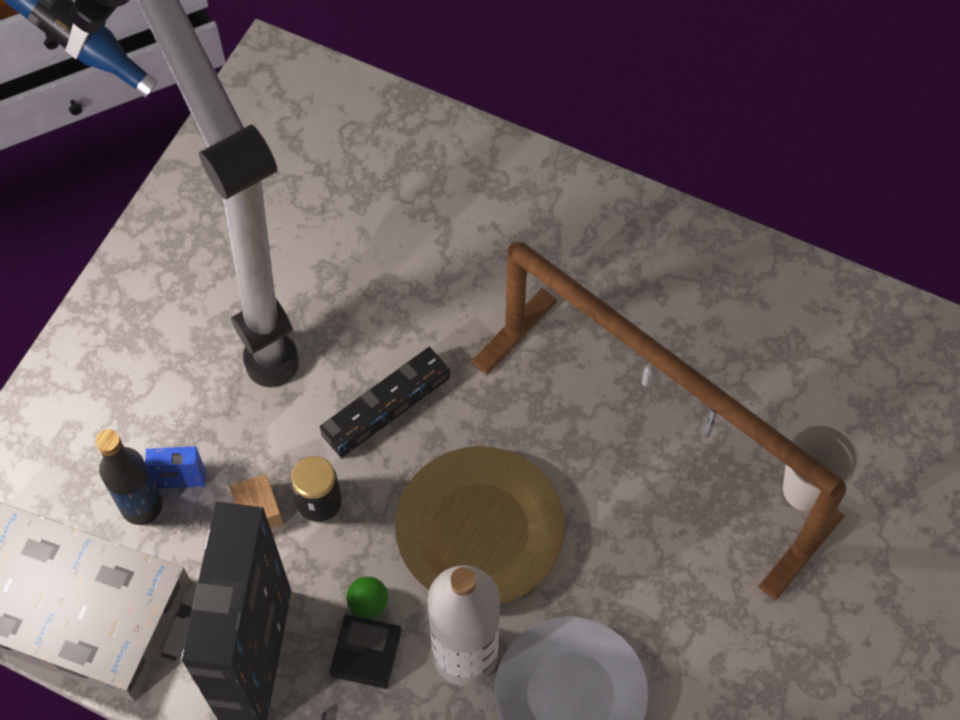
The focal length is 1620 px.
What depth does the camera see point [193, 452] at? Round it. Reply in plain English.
Point [193, 452] sits about 2.2m away.
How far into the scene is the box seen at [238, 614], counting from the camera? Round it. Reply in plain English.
Around 1.9m.
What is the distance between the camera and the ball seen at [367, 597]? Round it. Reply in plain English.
2.2m, roughly.
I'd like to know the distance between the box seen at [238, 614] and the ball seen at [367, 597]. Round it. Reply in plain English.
Roughly 0.3m in a straight line.
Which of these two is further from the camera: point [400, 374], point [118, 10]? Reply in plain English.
It would be point [118, 10].
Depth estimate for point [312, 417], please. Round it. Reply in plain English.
2.3m from the camera.
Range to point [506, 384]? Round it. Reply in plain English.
Close to 2.4m.
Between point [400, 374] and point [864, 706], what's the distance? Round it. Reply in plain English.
0.8m
